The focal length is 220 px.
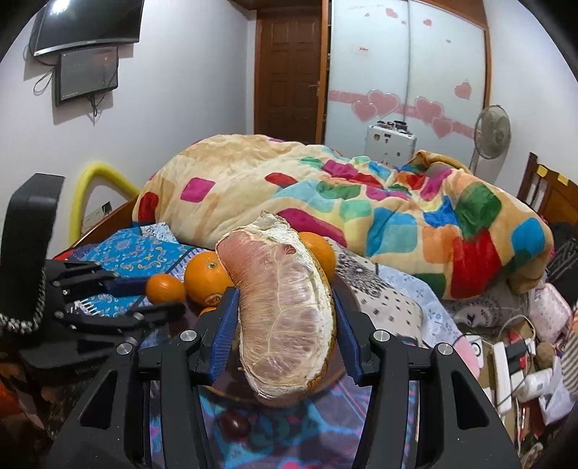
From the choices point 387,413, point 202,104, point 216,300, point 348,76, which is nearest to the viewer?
point 387,413

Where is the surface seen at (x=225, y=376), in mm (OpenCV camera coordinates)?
(-48, 115, 158)

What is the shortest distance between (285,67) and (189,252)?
104.05 inches

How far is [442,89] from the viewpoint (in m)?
1.188

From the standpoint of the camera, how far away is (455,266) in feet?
1.209

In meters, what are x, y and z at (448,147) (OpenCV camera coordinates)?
(1.454, -0.811, 1.428)

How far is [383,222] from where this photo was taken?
1.535ft

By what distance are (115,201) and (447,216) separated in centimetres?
163.9

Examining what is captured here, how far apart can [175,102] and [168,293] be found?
1.797 metres

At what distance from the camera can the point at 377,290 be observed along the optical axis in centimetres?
25.9

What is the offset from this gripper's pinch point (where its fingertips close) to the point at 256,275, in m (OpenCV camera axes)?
(-0.015, -0.017, -0.011)

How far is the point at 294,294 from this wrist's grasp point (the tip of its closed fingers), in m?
0.027

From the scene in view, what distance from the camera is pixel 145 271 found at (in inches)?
10.87

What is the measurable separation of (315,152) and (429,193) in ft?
1.587

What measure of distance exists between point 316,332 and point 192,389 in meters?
0.057

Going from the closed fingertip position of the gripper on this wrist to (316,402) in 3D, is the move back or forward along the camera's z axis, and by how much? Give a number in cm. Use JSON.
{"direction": "forward", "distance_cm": 2.0}

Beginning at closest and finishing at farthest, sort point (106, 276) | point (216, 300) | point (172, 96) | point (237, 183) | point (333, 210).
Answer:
point (106, 276) < point (216, 300) < point (333, 210) < point (237, 183) < point (172, 96)

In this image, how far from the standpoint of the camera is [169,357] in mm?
62

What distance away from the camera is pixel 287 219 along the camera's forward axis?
423mm

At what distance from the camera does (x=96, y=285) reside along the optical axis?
14.0 centimetres

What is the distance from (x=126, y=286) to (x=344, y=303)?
0.578 feet

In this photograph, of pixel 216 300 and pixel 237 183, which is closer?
pixel 216 300

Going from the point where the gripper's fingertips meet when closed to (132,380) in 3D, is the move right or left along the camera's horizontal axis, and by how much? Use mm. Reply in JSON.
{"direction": "left", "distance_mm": 50}

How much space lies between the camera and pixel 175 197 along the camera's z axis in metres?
0.589

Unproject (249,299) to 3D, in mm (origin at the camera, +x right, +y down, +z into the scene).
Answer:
(-17, 31, 112)

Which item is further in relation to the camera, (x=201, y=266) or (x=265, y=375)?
(x=201, y=266)
